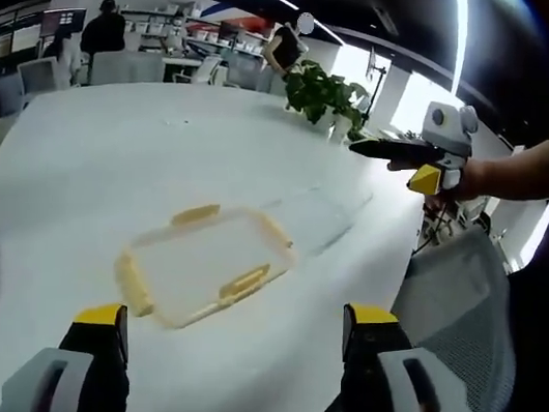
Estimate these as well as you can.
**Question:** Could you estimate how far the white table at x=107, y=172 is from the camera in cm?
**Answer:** 26.1 centimeters

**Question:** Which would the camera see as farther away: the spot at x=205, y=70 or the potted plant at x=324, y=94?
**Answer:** The spot at x=205, y=70

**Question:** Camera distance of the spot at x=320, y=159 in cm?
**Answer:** 59.2 centimeters

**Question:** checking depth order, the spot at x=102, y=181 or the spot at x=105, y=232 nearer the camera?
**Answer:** The spot at x=105, y=232

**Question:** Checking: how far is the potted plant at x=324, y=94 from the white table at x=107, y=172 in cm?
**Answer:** 77.4 centimeters

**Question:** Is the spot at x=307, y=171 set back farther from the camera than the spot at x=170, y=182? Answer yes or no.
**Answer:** Yes

